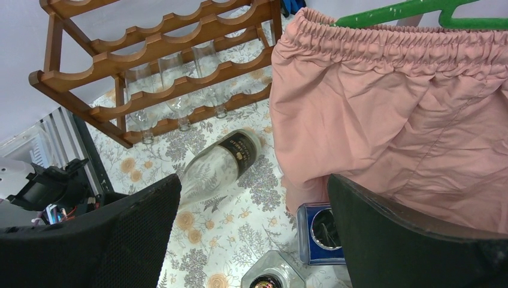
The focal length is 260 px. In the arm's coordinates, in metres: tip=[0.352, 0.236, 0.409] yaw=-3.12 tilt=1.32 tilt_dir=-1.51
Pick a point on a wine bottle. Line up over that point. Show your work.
Wine bottle: at (224, 160)
Where the gripper would land: (288, 242)
Gap right in the image ≈ -0.120 m
Gap up in the image ≈ 0.156 m
Image right, in the arm's axes = (cos(yaw), sin(yaw)) = (cos(-3.12), sin(-3.12)) = (-1.000, -0.022)
Image up, in the arm's axes = (-sin(yaw), cos(yaw)) = (0.022, -1.000)
Move = gap right * image right + gap up * image up = -0.120 * (-1.000, -0.022) + 0.156 * (0.022, -1.000) = (0.123, -0.153) m
Target = tip + move = (0.352, 0.236) + (0.123, -0.153) = (0.475, 0.083) m
Length of the move = sqrt(0.123^2 + (-0.153)^2) = 0.196 m
Lined up already (within 0.02 m)? 0.196 >= 0.02, so no
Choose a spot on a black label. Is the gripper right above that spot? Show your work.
Black label: at (238, 144)
Where the gripper would land: (288, 242)
Gap right in the image ≈ -0.091 m
Gap up in the image ≈ 0.189 m
Image right, in the arm's axes = (cos(yaw), sin(yaw)) = (cos(-3.12), sin(-3.12)) = (-1.000, -0.022)
Image up, in the arm's axes = (-sin(yaw), cos(yaw)) = (0.022, -1.000)
Move = gap right * image right + gap up * image up = -0.091 * (-1.000, -0.022) + 0.189 * (0.022, -1.000) = (0.095, -0.187) m
Target = tip + move = (0.352, 0.236) + (0.095, -0.187) = (0.447, 0.049) m
Length of the move = sqrt(0.095^2 + (-0.187)^2) = 0.210 m
Lined up (within 0.02 m)? 0.210 >= 0.02, so no
